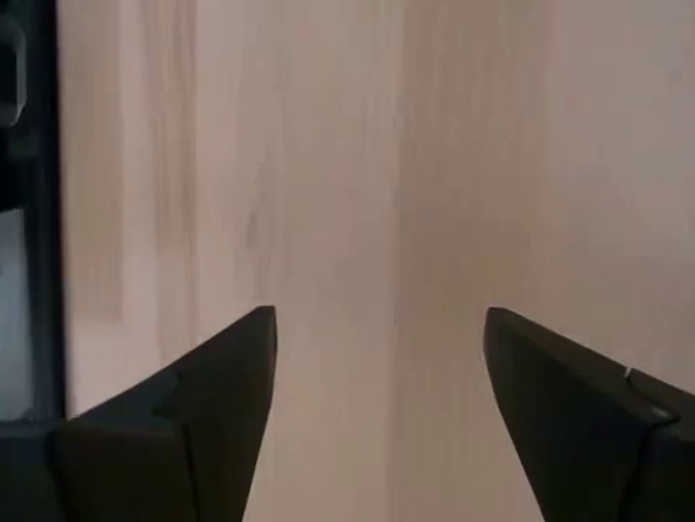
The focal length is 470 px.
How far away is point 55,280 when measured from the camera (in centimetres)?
24.8

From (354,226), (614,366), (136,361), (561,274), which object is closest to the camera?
(614,366)

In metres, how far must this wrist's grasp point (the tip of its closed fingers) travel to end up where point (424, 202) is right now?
0.076

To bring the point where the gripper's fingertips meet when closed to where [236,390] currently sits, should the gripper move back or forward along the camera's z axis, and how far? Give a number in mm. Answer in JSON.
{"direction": "back", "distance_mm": 34}

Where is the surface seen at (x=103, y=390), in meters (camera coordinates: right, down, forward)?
(-0.126, 0.067, 0.237)

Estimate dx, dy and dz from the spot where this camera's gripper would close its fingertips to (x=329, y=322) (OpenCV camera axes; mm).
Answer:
(-15, 6, 78)

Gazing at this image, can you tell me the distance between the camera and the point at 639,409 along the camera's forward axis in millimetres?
65

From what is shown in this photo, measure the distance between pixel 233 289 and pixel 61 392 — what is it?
0.130 m

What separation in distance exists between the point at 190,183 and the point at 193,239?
0.084ft

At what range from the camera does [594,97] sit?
0.486 ft

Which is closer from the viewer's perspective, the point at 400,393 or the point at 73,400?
the point at 400,393

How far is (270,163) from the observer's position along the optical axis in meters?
0.194

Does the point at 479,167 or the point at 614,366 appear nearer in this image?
the point at 614,366

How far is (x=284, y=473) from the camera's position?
0.641 ft

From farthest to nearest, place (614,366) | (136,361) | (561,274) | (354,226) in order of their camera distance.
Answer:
1. (136,361)
2. (354,226)
3. (561,274)
4. (614,366)

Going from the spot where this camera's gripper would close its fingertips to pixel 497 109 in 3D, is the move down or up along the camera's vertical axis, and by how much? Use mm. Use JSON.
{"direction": "up", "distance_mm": 70}

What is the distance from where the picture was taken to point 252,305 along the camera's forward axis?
0.201 meters

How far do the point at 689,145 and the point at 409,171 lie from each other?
8.5 cm

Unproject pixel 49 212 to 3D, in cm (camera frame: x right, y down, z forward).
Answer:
(-15.9, -2.6, 24.6)

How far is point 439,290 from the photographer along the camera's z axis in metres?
0.170

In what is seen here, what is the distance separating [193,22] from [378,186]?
11.4cm

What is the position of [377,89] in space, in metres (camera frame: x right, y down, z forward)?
(0.011, -0.063, 0.174)

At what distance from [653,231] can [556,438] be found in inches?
3.73

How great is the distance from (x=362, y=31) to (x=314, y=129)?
0.131ft

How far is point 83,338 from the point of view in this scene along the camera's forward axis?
0.243m

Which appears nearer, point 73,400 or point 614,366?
point 614,366

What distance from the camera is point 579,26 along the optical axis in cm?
14.9
